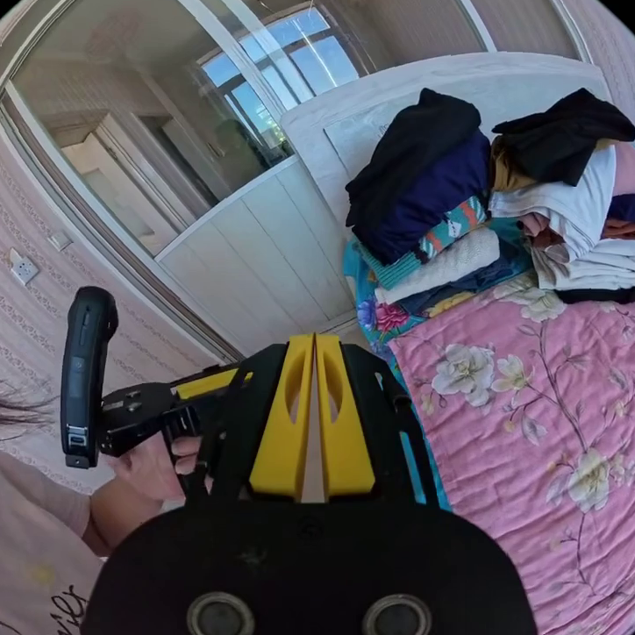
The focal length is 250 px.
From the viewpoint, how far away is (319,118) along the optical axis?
2.187ft

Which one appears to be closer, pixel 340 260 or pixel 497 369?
pixel 497 369

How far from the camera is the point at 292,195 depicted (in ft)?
3.03

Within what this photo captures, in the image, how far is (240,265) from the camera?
1121 millimetres

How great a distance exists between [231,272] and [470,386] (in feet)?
3.56

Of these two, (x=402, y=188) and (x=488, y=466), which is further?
(x=402, y=188)

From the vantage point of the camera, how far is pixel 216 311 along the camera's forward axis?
1.29 meters

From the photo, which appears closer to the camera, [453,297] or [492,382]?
[492,382]

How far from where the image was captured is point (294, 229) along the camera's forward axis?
102.7cm

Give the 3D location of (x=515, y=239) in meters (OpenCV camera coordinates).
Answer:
(0.514, -0.210, 0.502)

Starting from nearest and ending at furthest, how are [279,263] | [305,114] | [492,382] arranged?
[492,382] < [305,114] < [279,263]

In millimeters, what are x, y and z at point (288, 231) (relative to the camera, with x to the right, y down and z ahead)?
(-123, -374, 1034)

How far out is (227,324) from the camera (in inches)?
53.71

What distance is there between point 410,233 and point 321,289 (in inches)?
33.38

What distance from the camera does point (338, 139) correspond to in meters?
0.71

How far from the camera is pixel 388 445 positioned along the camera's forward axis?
65mm

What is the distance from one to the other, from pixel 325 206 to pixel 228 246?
1.525ft

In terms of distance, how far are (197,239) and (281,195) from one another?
16.92 inches

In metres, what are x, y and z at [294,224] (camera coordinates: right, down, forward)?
(-0.098, -0.398, 1.013)

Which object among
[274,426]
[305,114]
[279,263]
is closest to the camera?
[274,426]

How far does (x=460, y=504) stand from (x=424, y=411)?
179mm

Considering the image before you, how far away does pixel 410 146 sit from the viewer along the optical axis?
36.5 cm

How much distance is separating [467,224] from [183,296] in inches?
50.42
